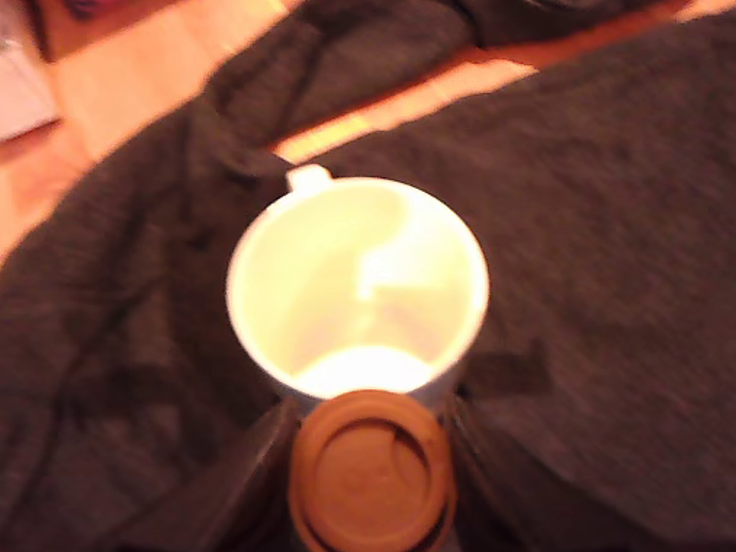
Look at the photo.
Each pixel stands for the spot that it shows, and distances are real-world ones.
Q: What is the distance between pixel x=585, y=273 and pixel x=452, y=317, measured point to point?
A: My estimate is 3.8 inches.
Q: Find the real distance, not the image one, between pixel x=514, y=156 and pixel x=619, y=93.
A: About 2.7 inches.
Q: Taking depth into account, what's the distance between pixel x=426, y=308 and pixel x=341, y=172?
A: Estimated: 4.1 inches.
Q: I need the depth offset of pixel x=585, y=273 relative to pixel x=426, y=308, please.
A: It's 1.7 inches farther away.
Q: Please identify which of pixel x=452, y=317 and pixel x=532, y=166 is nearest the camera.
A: Looks like pixel x=452, y=317.
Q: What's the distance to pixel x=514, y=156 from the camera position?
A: 12.9 inches or so.
